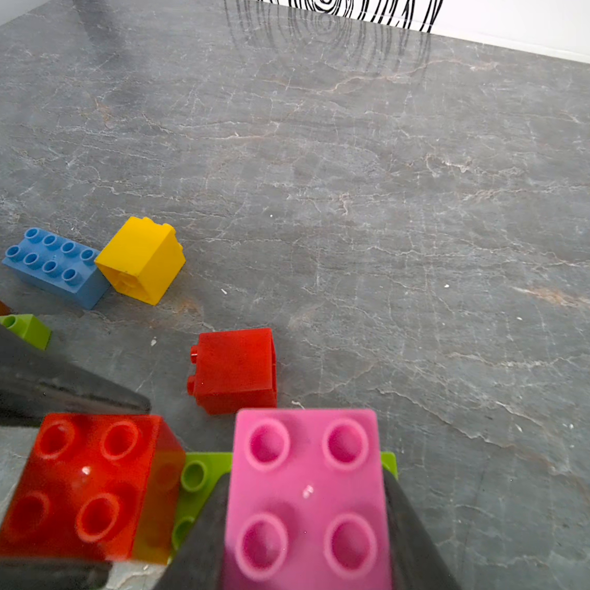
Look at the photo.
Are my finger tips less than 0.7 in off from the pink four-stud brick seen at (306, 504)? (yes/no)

No

